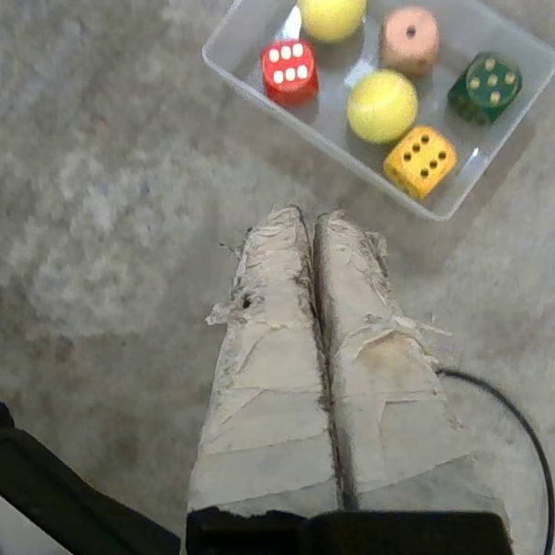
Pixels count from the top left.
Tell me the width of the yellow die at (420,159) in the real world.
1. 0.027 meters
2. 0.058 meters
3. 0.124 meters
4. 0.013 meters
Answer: 2
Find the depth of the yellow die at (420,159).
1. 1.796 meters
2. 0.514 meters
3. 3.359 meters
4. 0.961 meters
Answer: 2
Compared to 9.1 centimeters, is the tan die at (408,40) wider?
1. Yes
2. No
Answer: 2
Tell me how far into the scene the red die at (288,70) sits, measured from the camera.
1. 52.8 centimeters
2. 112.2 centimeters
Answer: 1
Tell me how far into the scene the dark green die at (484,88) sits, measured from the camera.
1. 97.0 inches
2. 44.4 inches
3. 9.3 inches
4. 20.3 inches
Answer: 4
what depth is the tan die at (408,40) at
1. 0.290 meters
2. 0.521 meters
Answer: 2
